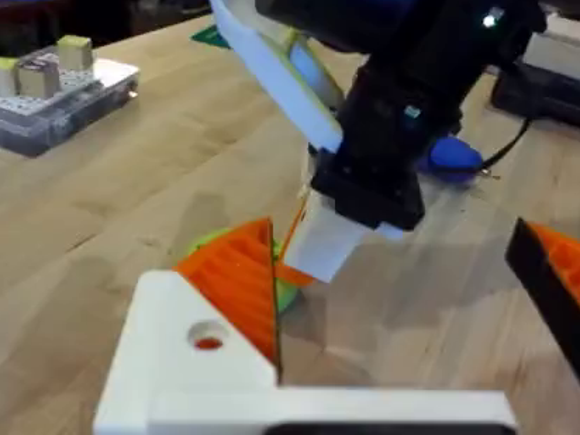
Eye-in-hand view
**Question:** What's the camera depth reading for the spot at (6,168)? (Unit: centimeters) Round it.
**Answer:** Estimated at 48cm.

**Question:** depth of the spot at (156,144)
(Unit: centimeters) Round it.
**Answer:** Its depth is about 56cm.

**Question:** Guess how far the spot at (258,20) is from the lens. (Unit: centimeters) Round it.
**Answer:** Roughly 30cm from the viewpoint.

